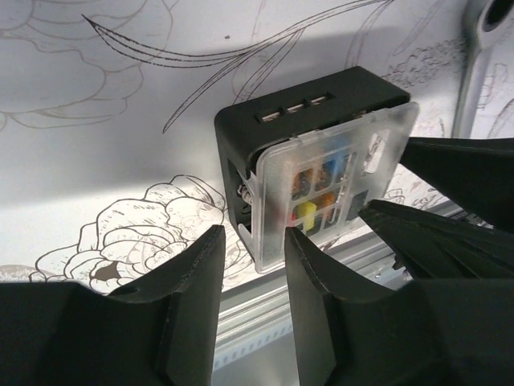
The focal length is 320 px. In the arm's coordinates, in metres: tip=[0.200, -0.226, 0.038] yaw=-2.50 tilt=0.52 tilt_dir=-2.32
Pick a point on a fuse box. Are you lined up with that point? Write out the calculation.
Fuse box: at (311, 149)
Going straight down, the gripper lands at: (214, 188)
Gap right in the picture ≈ 0.029 m
Gap up in the picture ≈ 0.042 m
Picture right, in the arm's axes = (cos(yaw), sin(yaw)) = (cos(-2.50), sin(-2.50)) = (-0.801, -0.598)
Picture up, in the arm's axes = (-sin(yaw), cos(yaw)) = (0.598, -0.801)
Move = gap right × picture right + gap up × picture up = 0.029 × (-0.801, -0.598) + 0.042 × (0.598, -0.801) = (0.002, -0.051) m
Target = tip + move = (0.200, -0.226) + (0.002, -0.051) = (0.202, -0.277) m
Length of the move = √(0.002² + (-0.051)²) = 0.051 m
Lined up (within 0.02 m)? 0.051 ≥ 0.02, so no
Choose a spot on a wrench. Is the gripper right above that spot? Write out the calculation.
Wrench: at (486, 20)
Going straight down, the gripper lands at: (214, 188)
Gap right in the picture ≈ 0.168 m
Gap up in the picture ≈ 0.063 m
Picture right, in the arm's axes = (cos(yaw), sin(yaw)) = (cos(-2.50), sin(-2.50)) = (-0.801, -0.598)
Picture up, in the arm's axes = (-sin(yaw), cos(yaw)) = (0.598, -0.801)
Move = gap right × picture right + gap up × picture up = 0.168 × (-0.801, -0.598) + 0.063 × (0.598, -0.801) = (-0.097, -0.151) m
Target = tip + move = (0.200, -0.226) + (-0.097, -0.151) = (0.103, -0.377) m
Length of the move = √((-0.097)² + (-0.151)²) = 0.179 m
Lined up (within 0.02 m)? 0.179 ≥ 0.02, so no
